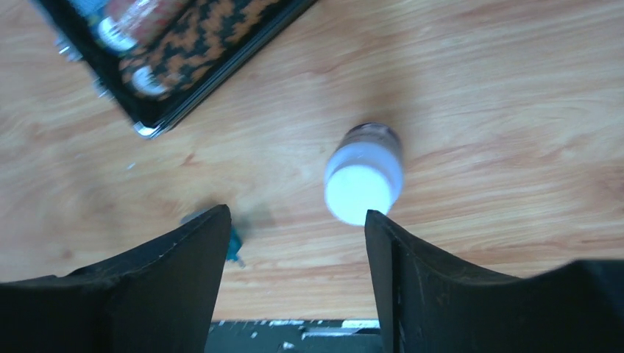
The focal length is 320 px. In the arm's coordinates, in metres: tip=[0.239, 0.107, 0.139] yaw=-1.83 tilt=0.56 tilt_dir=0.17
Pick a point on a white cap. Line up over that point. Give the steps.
White cap: at (358, 187)
Where the gripper would land: (325, 168)
Offset right in the image ≈ 0.024 m
Offset up in the image ≈ -0.001 m
Image right, in the arm's axes = (cos(yaw), sin(yaw)) = (cos(-1.83), sin(-1.83)) = (-0.256, -0.967)
Image up, in the arm's axes = (-sin(yaw), cos(yaw)) = (0.967, -0.256)
Move = offset right * image right + offset up * image up = 0.024 * (-0.256, -0.967) + (-0.001) * (0.967, -0.256) = (-0.007, -0.023) m
Goal = tip + move = (0.239, 0.107) + (-0.007, -0.023) = (0.232, 0.084) m
Length of the move = sqrt((-0.007)^2 + (-0.023)^2) = 0.024 m
Lined up already (within 0.02 m)? 0.024 >= 0.02, so no
